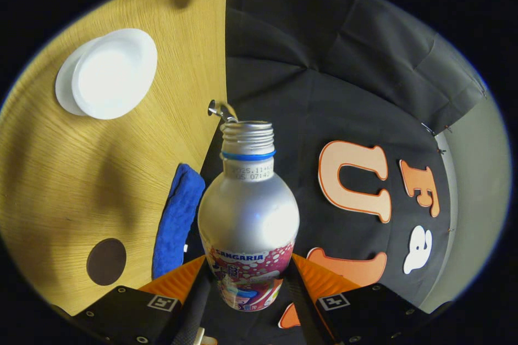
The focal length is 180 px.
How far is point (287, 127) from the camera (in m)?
0.48
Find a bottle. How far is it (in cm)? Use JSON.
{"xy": [248, 210], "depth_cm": 8.3}
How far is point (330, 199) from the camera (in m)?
0.41
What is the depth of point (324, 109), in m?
0.47
